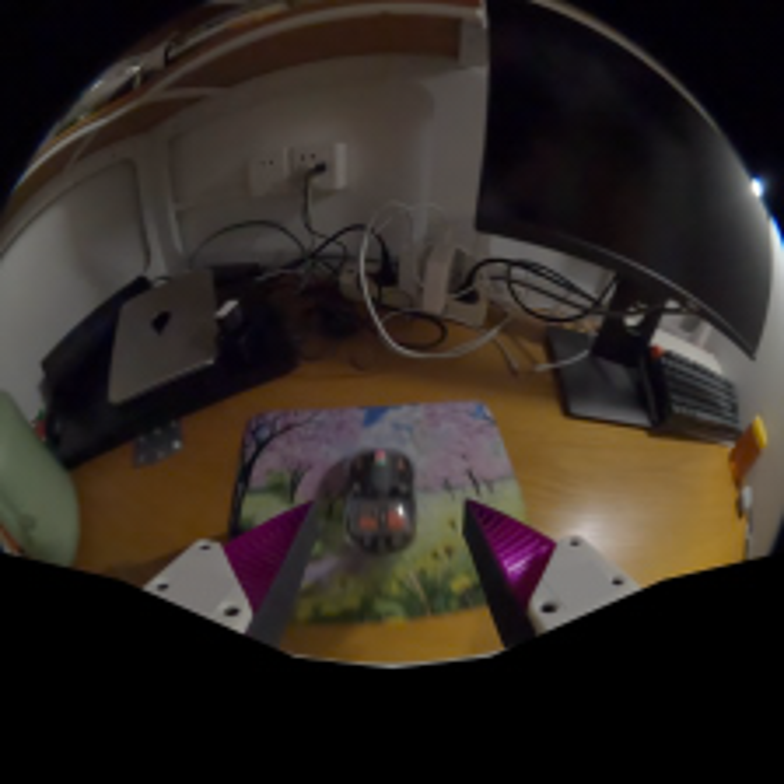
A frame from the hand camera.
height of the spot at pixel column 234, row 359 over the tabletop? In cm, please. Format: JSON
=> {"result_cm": 3.2}
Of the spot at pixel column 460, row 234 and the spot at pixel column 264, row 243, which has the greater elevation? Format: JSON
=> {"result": "spot at pixel column 460, row 234"}
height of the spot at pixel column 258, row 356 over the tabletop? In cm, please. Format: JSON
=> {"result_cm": 2.5}
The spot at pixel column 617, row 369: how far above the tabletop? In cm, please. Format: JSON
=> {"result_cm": 1.6}
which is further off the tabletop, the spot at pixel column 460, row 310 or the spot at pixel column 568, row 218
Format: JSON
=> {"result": "spot at pixel column 568, row 218"}
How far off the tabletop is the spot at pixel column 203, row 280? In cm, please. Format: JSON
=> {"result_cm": 6.6}
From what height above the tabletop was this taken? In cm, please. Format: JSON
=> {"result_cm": 25.3}
